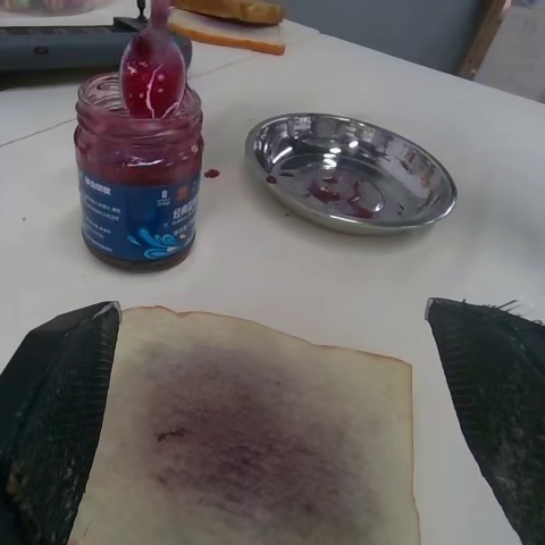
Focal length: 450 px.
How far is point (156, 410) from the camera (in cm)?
15.9
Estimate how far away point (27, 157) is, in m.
0.29
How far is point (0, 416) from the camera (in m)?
0.06
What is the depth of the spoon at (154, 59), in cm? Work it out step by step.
Physical size ≈ 2.4 cm
Edge pixels: (122, 59), (183, 59)
Size in the image = 183 − 122 = 61 px
Depth = focal length × physical size / size in the image = 450 × 2.4 / 61 = 17.7 cm
